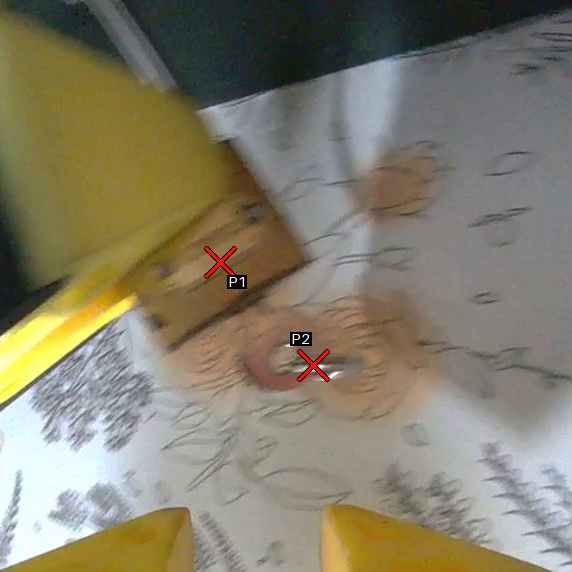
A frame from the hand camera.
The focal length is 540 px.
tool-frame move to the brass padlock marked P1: left 6mm / up 45mm / forward 14mm
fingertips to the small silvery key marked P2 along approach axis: 36mm
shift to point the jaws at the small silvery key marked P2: right 13mm / up 13mm
